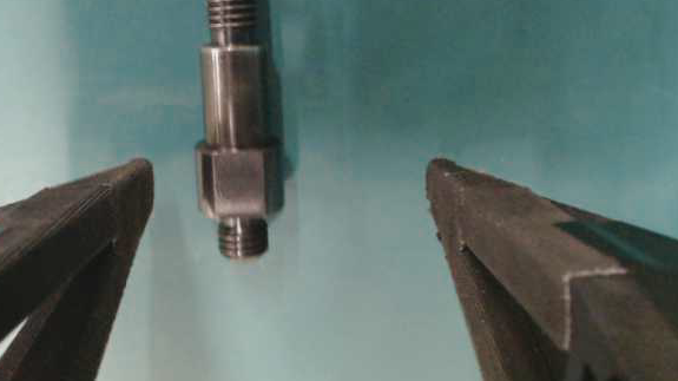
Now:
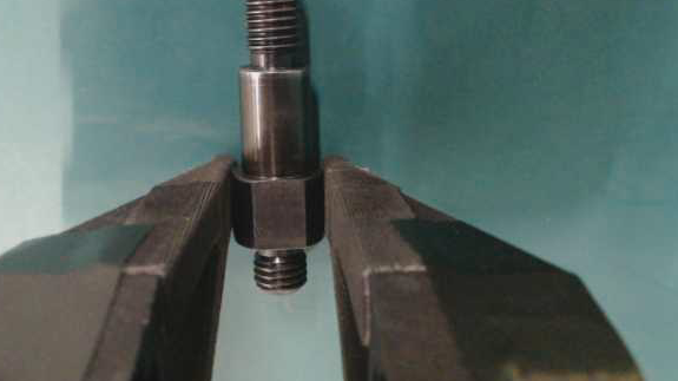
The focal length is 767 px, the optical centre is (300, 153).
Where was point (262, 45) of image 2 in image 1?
[221, 23]
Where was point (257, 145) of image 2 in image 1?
[218, 119]
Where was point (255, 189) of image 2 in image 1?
[215, 161]
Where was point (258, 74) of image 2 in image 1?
[218, 51]
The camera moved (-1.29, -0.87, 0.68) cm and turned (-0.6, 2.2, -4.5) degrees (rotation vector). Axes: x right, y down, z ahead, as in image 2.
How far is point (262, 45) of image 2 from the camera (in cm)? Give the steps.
Same point in image 1: (221, 23)
Lens distortion: small
Corrected for the turn = (221, 23) rotated by (0.6, -2.2, 4.5) degrees = (202, 7)
Shift in x = 202 − 262 = -60 px
Pixels from centre = 202 − 300 = -98 px
Depth = (focal length × move right − pixels from centre × move ahead) / shift = (767 × (-1.29) − (-98) × 0.68) / (-60) = (-989.43 − (-66.64)) / (-60) = -922.79 / (-60) = 15.4 cm
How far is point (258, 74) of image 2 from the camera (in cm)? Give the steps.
Same point in image 1: (218, 51)
Lens distortion: small
Corrected for the turn = (218, 51) rotated by (0.6, -2.2, 4.5) degrees = (197, 35)
Shift in x = 197 − 258 = -61 px
Pixels from centre = 197 − 300 = -103 px
Depth = (focal length × move right − pixels from centre × move ahead) / shift = (767 × (-1.29) − (-103) × 0.68) / (-61) = (-989.43 − (-70.04)) / (-61) = -919.39 / (-61) = 15.1 cm
